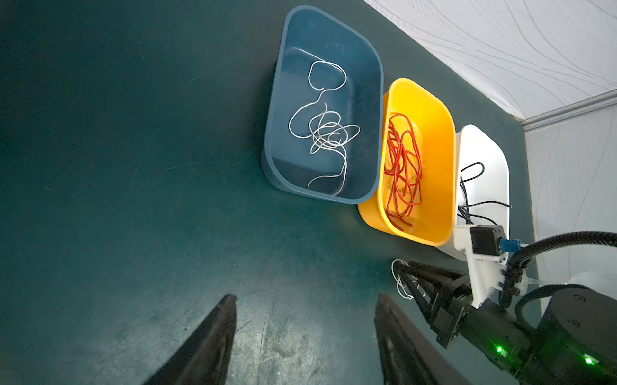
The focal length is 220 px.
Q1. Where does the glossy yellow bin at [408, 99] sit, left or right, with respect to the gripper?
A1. Right, judging by the image.

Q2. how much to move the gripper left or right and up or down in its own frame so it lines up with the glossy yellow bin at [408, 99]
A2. The gripper should go 18.5 centimeters to the right and 4.4 centimeters up.

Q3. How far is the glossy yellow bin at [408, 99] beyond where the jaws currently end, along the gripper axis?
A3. The glossy yellow bin at [408, 99]: 34.9 centimeters.

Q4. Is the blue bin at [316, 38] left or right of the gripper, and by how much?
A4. Close to 1.6 centimeters to the right.

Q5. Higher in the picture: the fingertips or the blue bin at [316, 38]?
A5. In the picture, the blue bin at [316, 38] appears higher than the fingertips.

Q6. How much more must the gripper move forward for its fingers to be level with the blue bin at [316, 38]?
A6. I'd say 32.5 centimeters.

